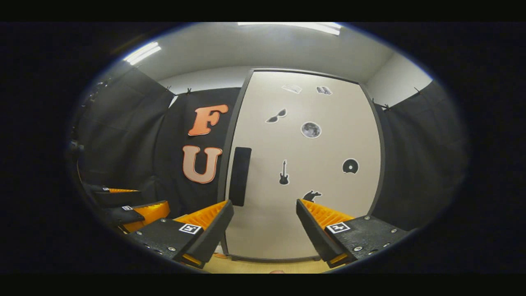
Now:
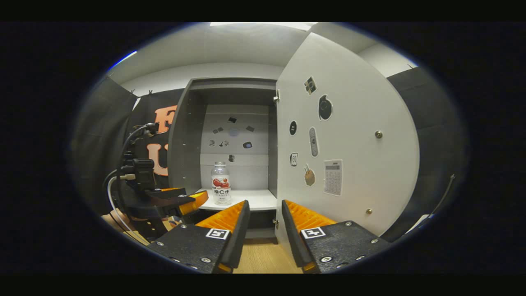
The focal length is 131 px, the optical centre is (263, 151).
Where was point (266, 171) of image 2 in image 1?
hidden
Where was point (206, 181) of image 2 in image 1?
hidden
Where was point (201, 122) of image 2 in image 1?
hidden
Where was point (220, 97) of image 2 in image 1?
hidden
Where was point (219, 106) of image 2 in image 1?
hidden
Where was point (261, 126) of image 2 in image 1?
hidden
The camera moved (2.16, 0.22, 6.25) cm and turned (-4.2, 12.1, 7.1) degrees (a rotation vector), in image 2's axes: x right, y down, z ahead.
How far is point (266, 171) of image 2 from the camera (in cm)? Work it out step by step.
Same point in image 1: hidden, so can't triangulate
Estimated depth: about 77.1 cm
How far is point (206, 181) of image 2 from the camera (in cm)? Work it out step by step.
Same point in image 1: hidden, so can't triangulate
Estimated depth: about 69.7 cm
